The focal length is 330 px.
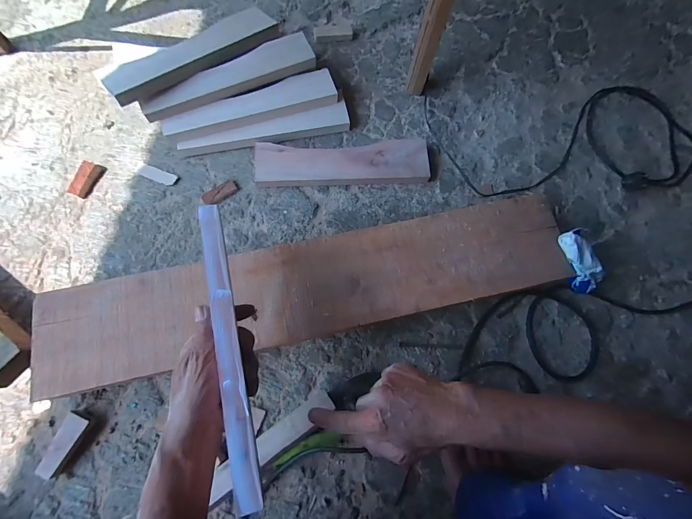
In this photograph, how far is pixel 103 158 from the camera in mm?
623

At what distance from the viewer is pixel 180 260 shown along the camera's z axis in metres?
0.581

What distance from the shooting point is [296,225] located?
0.607m

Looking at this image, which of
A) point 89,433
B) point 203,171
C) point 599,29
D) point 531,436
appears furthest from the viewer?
point 599,29

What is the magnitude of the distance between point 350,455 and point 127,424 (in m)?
0.348

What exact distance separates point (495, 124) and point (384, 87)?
9.70 inches

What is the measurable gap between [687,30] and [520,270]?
2.627ft

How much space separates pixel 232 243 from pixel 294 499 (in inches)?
16.48

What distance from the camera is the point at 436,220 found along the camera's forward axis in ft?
1.806

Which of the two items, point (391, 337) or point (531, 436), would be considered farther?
point (391, 337)

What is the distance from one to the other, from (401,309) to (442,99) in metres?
0.474

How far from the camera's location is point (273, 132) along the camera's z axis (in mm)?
646

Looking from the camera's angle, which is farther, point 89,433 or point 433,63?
point 433,63

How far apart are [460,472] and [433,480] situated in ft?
0.141

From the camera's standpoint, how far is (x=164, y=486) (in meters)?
0.304

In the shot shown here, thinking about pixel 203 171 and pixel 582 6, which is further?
pixel 582 6

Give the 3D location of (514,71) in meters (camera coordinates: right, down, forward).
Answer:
(0.368, -0.412, 0.722)

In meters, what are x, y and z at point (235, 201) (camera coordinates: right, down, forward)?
(-0.206, -0.108, 0.615)

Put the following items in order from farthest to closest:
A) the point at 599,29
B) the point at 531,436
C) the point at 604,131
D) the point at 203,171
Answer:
1. the point at 599,29
2. the point at 604,131
3. the point at 203,171
4. the point at 531,436

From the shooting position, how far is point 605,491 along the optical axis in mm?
196

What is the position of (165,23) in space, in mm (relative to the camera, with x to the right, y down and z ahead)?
(-394, -515, 720)

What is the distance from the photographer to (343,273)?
0.516 metres

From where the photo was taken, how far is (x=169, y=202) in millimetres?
607
